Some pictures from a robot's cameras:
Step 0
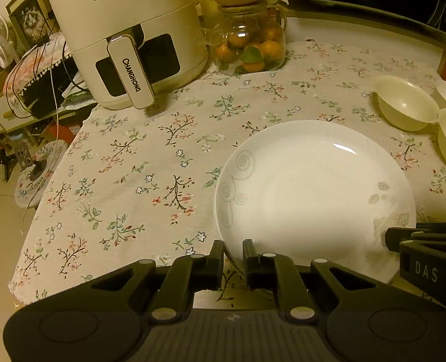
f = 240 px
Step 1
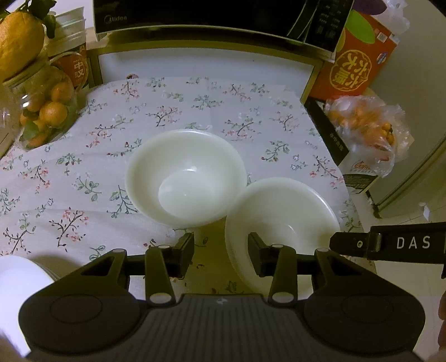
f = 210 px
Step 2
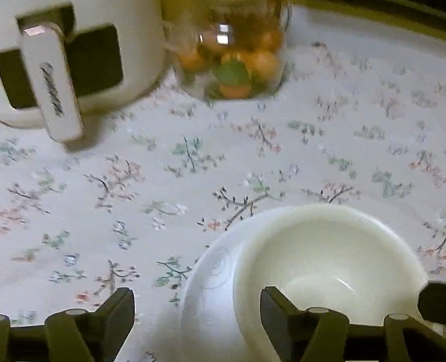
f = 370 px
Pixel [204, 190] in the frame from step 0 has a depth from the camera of 0.251 m.
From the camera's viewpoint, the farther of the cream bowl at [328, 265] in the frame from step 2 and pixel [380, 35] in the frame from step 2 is pixel [380, 35] in the frame from step 2.
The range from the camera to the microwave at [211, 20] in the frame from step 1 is 0.252 m.
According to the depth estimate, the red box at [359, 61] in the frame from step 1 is 0.435 m from the camera.
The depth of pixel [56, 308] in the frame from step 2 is 0.243 m.
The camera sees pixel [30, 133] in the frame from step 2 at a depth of 0.365 m.
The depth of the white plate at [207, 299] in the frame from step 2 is 0.225 m.
